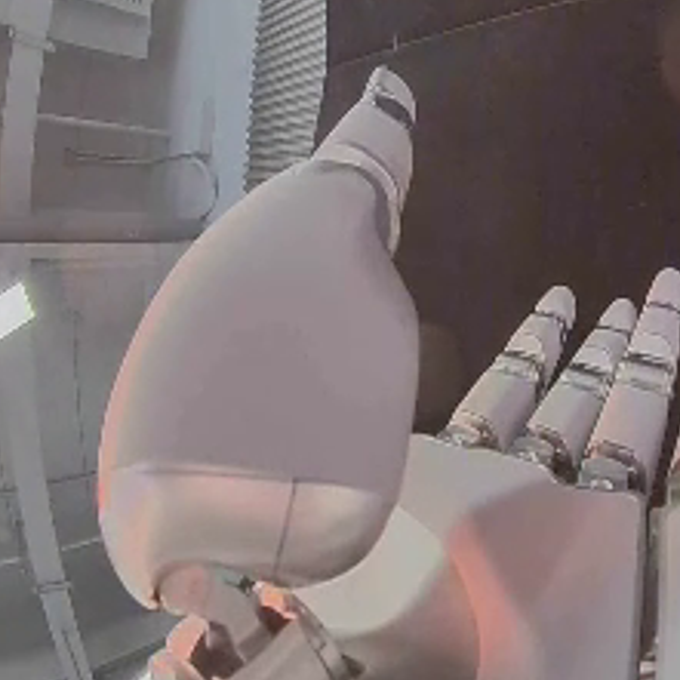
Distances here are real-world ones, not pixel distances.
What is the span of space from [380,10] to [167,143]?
53.86 inches

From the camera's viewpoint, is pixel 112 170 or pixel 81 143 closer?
pixel 81 143

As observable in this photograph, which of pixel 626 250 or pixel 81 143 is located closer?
pixel 626 250

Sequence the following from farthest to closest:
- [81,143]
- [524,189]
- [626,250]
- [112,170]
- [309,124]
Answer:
1. [112,170]
2. [81,143]
3. [309,124]
4. [524,189]
5. [626,250]

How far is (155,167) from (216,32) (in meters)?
0.65

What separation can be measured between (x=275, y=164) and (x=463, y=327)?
2.662 feet

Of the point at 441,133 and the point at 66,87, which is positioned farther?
the point at 66,87

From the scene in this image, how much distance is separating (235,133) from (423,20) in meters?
0.95

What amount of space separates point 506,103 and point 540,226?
7.78 inches

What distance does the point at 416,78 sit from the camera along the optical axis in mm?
802

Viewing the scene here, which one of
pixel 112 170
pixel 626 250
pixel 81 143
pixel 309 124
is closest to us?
pixel 626 250

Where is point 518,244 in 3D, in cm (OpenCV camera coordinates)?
(31.6, -12.9, 68.1)

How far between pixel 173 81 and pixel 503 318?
1776mm

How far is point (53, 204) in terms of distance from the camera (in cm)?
141.2

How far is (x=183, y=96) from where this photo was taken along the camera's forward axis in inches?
68.17

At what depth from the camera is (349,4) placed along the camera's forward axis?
949mm

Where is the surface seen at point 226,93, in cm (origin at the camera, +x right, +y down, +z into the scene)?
(-49.0, -76.7, 153.6)

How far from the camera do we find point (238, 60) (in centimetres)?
145.0

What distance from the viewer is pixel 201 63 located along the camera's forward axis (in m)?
1.62

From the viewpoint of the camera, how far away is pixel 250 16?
1.37 meters

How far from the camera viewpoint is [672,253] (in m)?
0.47

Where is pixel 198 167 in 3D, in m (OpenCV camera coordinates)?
(-0.638, -0.571, 1.718)

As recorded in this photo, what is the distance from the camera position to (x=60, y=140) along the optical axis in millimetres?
1364
